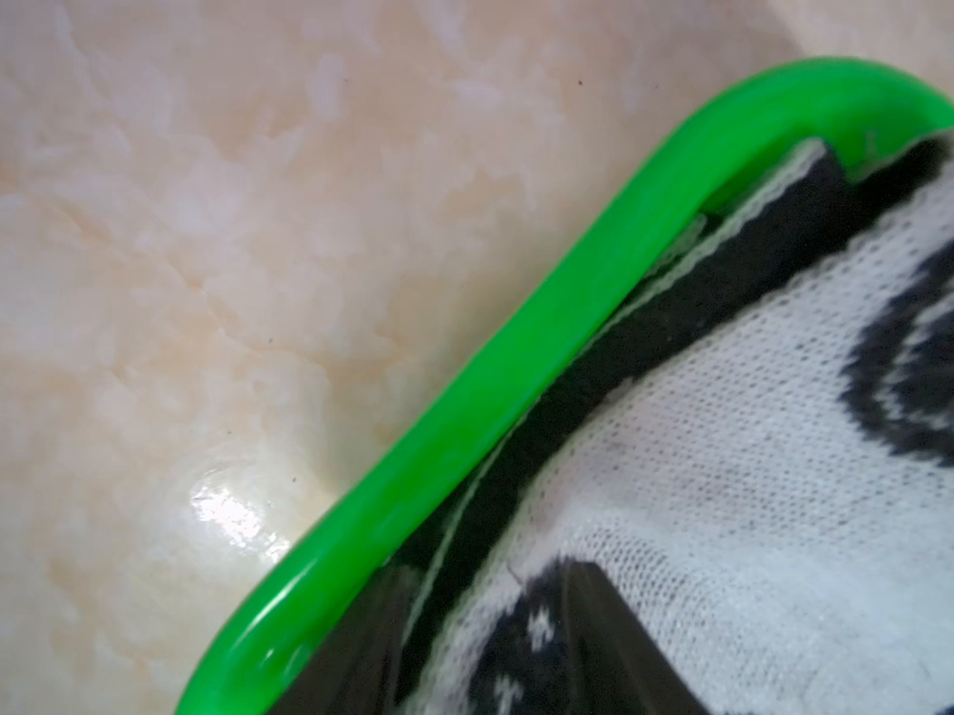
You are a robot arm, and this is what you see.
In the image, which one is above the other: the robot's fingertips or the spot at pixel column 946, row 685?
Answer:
the robot's fingertips
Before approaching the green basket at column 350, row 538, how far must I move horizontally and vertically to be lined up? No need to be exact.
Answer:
3cm to the left, then 1cm up
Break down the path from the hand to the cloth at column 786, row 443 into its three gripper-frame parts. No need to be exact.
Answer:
8cm to the right, then 2cm up, then 2cm forward
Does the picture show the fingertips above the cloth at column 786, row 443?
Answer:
no
